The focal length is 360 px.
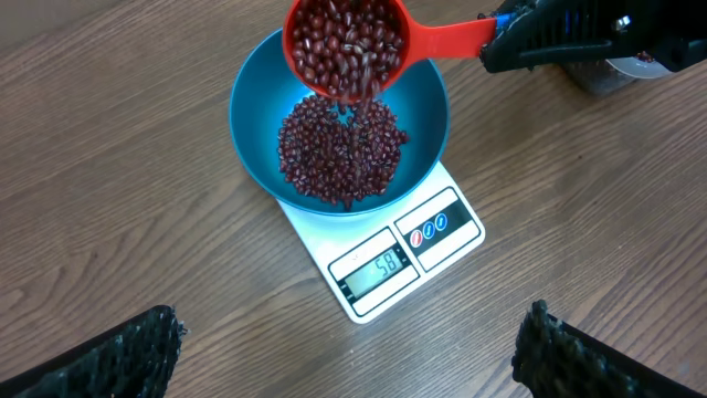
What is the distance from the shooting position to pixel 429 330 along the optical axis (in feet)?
1.09

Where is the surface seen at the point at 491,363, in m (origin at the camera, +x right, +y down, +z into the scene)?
(0.125, 0.151, 0.328)

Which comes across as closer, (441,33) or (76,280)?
(441,33)

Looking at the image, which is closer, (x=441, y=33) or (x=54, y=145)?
(x=441, y=33)

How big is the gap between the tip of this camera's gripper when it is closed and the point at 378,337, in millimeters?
253

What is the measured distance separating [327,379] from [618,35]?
1.051 feet

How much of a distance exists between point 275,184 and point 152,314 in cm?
21.7

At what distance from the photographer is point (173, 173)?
36.0 centimetres

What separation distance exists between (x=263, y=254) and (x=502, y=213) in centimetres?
24.1

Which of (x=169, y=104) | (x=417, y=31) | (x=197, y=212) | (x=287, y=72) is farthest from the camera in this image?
(x=169, y=104)

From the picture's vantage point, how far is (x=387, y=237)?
1.086 feet

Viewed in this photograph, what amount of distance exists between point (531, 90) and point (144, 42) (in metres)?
0.44

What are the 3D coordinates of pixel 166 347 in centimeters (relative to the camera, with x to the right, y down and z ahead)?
(-4.7, 3.7, 9.0)

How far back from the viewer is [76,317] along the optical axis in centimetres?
32.1

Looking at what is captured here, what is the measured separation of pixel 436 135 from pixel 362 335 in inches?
7.48

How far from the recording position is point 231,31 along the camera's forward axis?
0.40 m

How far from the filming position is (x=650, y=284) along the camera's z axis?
13.88 inches

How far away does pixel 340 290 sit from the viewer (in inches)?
12.61

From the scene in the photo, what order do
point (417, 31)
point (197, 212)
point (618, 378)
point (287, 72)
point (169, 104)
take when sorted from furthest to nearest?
point (169, 104)
point (197, 212)
point (287, 72)
point (417, 31)
point (618, 378)

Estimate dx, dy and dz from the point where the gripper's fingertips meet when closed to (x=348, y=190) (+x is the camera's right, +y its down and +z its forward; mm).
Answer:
(-4, -41, 216)

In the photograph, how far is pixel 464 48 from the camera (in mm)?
184

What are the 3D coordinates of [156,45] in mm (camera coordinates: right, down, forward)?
(-221, -171, 395)

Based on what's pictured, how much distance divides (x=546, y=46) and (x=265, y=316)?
0.30m

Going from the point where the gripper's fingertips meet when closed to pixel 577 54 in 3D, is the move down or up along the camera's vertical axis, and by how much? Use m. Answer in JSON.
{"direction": "up", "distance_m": 0.109}

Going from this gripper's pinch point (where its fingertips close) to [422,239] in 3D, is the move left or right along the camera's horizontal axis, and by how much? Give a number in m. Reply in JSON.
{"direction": "right", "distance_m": 0.064}

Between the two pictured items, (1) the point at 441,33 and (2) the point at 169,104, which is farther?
(2) the point at 169,104

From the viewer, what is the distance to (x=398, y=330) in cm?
33.2
